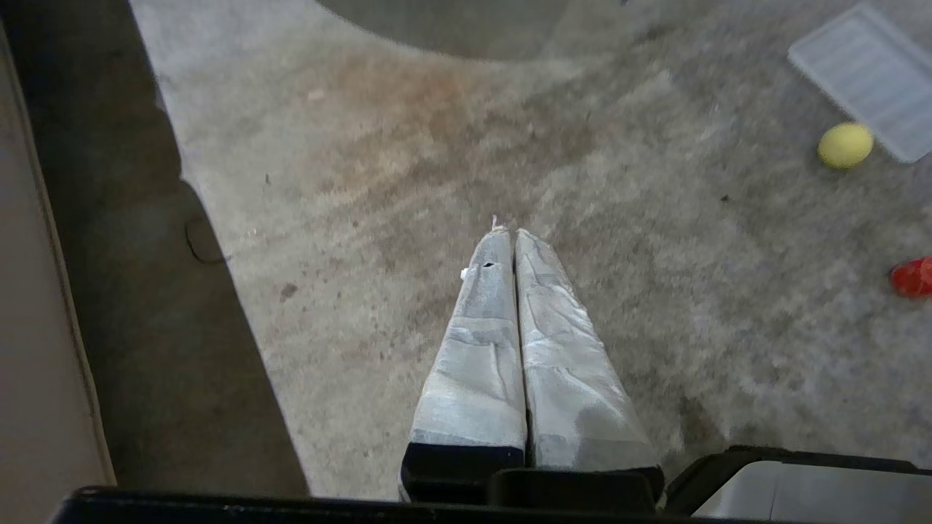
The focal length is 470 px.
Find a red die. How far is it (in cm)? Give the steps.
Position in the image: (913, 276)
Opposite edges: (910, 260), (910, 298)
Size in the image = 298 - 260 = 38 px
Real size: about 5.2 cm
Distance = focal length * real size / size in the image = 470 * 5.2 / 38 = 64.3 cm
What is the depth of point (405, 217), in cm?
72.0
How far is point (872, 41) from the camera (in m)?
0.804
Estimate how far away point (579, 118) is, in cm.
76.7
